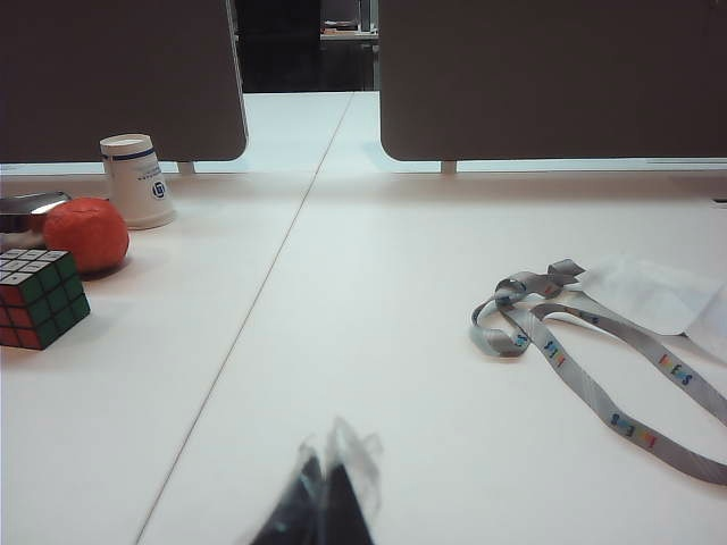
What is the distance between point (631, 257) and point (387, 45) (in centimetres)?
40.4

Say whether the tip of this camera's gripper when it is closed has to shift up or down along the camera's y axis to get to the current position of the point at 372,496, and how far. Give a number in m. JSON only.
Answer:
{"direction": "down", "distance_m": 0.081}

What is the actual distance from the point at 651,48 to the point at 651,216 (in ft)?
0.768

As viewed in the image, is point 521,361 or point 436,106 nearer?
point 521,361

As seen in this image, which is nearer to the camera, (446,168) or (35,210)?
(35,210)

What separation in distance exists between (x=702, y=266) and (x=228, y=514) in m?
0.465

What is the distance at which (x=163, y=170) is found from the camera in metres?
0.796

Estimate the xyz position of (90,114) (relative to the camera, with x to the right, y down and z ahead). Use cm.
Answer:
(-39.9, -22.5, 73.2)

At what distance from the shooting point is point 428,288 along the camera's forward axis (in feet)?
1.532

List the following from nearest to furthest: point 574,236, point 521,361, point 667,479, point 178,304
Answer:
point 667,479
point 521,361
point 178,304
point 574,236

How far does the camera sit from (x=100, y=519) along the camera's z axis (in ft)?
0.879

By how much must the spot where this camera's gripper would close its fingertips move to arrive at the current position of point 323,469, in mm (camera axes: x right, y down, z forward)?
(-19, 73, 197)

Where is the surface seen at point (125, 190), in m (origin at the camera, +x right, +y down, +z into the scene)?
(-0.281, -0.095, 0.588)

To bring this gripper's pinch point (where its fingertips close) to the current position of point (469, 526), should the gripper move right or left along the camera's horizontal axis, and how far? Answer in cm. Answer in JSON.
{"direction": "right", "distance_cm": 5.7}

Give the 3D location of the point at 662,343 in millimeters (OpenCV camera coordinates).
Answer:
(215, 52, 386)

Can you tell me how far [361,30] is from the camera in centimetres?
365.2

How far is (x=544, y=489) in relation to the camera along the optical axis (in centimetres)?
27.6

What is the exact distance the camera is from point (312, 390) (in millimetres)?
351

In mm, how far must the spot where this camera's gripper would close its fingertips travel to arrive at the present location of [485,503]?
205

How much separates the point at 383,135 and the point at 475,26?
7.17 inches

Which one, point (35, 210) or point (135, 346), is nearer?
point (135, 346)

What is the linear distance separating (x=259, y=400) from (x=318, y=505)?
3.71 inches

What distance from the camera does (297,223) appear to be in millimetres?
612

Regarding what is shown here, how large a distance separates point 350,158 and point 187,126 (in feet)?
0.832

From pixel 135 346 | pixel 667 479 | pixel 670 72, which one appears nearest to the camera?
pixel 667 479

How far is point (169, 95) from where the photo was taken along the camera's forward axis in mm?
716

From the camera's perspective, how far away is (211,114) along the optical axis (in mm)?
728
